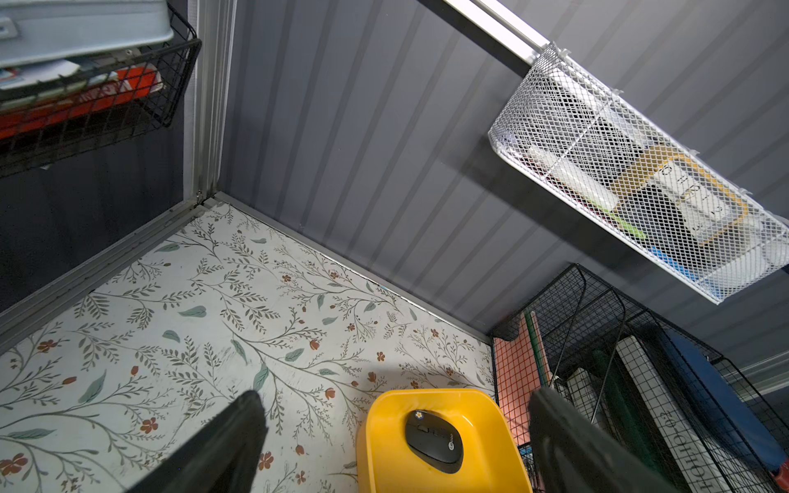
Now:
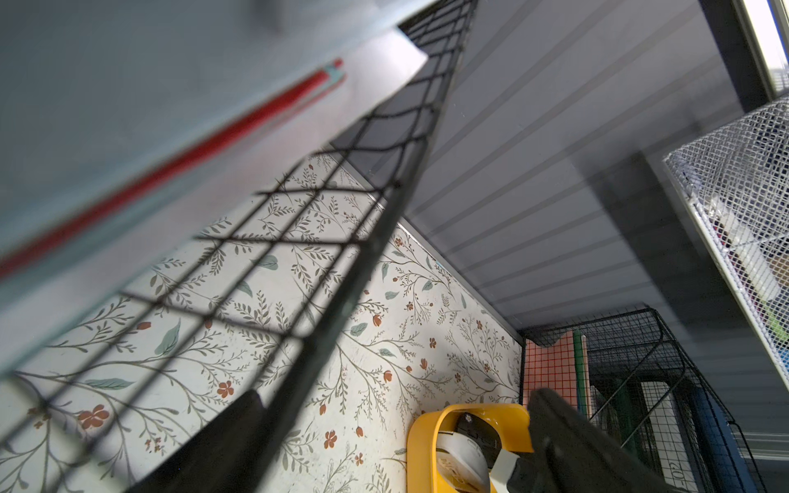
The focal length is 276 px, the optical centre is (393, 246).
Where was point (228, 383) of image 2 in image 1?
[152, 420]
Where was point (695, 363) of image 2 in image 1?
[646, 306]
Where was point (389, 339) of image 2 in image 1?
[330, 359]
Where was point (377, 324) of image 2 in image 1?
[315, 348]
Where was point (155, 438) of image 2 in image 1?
[72, 478]
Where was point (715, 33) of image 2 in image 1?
[478, 43]
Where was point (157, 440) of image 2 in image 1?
[74, 480]
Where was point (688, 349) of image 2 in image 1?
[631, 293]
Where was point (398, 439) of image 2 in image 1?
[347, 453]
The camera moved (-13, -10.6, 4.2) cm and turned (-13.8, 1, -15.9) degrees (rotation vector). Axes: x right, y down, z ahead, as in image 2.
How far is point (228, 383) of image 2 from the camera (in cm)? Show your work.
In image 1: (152, 420)
Lens distortion: small, but non-square pixels can throw off triangulation
Depth by eye: about 27.9 cm
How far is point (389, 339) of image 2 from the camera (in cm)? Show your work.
In image 1: (330, 359)
Lens distortion: small
Without the rotation = (330, 359) rotated by (13.8, -1, 15.9) degrees = (310, 268)
Parallax in x = 310 - 389 = -79 px
Pixels from centre = 310 - 393 = -83 px
Depth = (focal length * move right - pixels from centre * move ahead) / parallax = (276 * (-13) - (-83) * 4.2) / (-79) = (-3588 - (-348.6)) / (-79) = -3239.4 / (-79) = 41.0 cm
